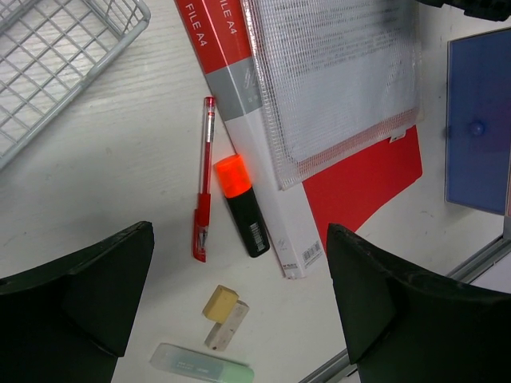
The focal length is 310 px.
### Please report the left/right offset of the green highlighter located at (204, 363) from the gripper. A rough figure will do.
Left by 4 cm

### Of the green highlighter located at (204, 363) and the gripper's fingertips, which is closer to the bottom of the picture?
The green highlighter located at (204, 363)

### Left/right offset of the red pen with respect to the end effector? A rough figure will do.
Left by 3 cm

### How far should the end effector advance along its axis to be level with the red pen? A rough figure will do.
11 cm

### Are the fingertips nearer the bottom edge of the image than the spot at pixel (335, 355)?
No

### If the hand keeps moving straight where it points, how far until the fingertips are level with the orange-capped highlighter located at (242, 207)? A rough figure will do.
9 cm

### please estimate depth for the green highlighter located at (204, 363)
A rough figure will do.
31 cm

